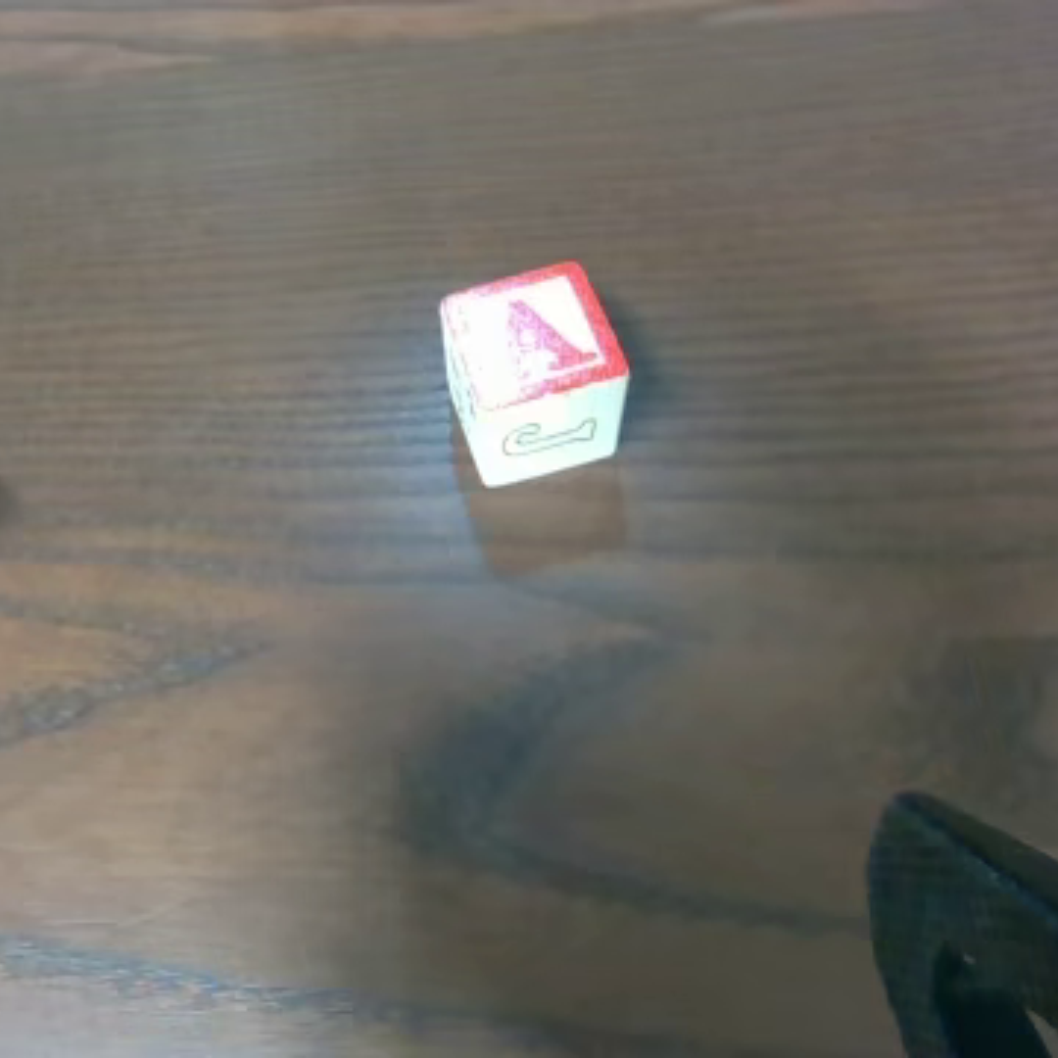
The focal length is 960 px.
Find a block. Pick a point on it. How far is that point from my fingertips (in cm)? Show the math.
Where the fingertips would meet: at (388, 874), depth ≈ 9.5 cm
Block: at (533, 371), depth ≈ 18.0 cm
Ahead = object depth - fingertip depth = 18.0 - 9.5 = 8.5 cm
Right of the fingertips ≈ 2.7 cm
Down from the fingertips ≈ -6.4 cm
Distance = √(ahead² + right² + down²) = √(8.5² + 2.7² + (-6.4)²) = 11.0 cm
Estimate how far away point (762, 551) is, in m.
0.192
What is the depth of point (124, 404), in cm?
22.5
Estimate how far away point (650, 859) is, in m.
0.169
